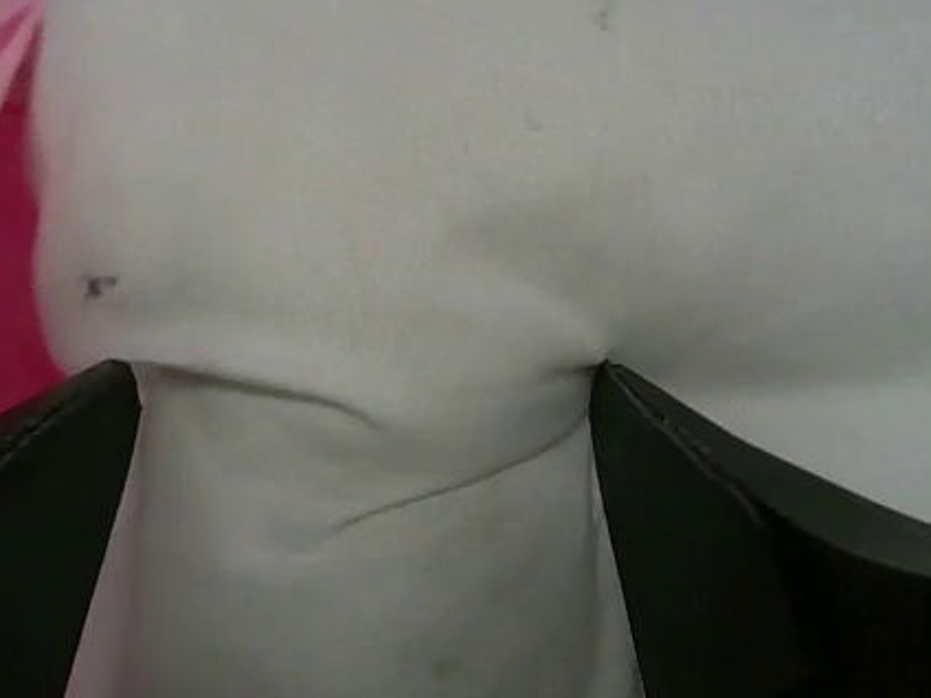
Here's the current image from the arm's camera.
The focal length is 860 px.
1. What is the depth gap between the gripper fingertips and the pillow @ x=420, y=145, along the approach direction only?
2.7 cm
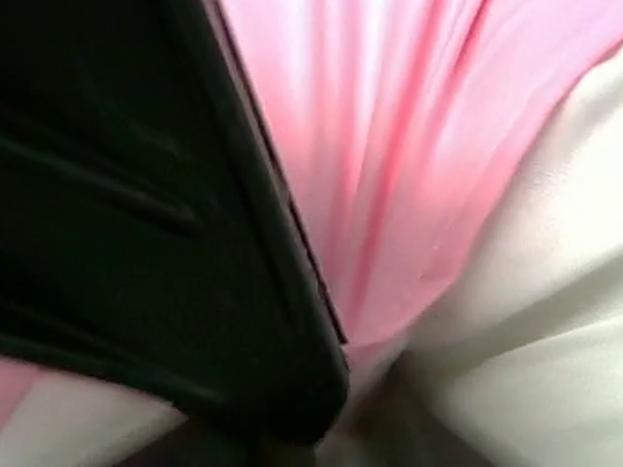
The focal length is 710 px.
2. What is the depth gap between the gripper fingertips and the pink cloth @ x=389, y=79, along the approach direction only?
4.8 cm
